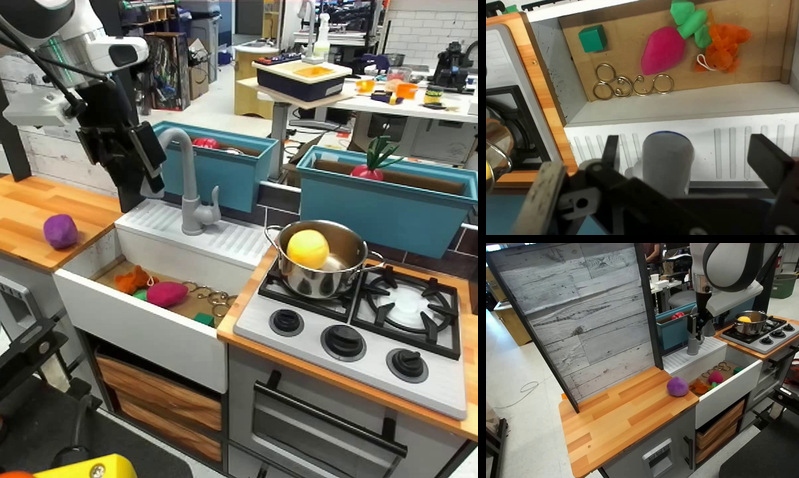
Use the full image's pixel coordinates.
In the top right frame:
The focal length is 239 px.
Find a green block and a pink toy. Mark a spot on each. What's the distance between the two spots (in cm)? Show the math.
Green block: pixel (593, 38), depth ≈ 35.8 cm
Pink toy: pixel (663, 50), depth ≈ 33.6 cm
Gap across the image ≈ 10.7 cm
Depth gap = 35.8 − 33.6 = 2.2 cm
Straight-line distance = √(gap across the image² + depth gap²) = √(10.7² + 2.2²) = 10.9 cm
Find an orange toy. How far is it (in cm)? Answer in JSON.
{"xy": [724, 45], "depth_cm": 32.0}
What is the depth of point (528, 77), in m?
0.341
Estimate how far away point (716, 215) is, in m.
0.088
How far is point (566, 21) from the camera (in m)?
0.374
